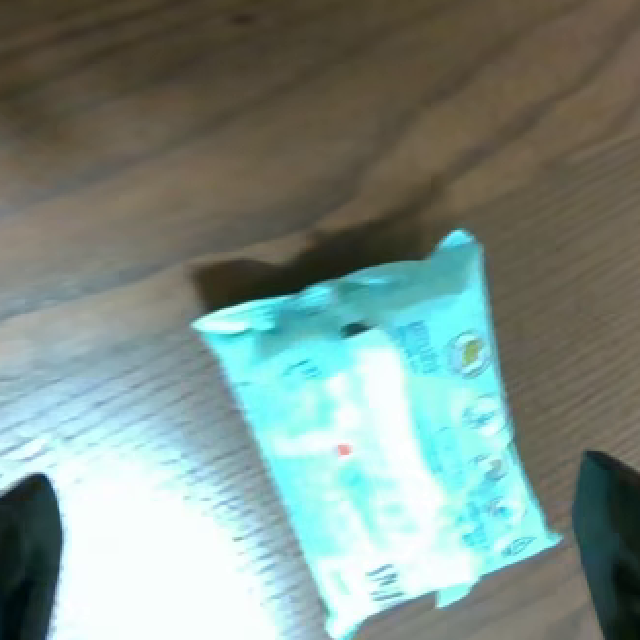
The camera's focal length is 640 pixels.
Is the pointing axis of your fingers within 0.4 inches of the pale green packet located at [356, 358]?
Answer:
nope
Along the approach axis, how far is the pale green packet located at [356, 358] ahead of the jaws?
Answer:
approximately 3.0 inches
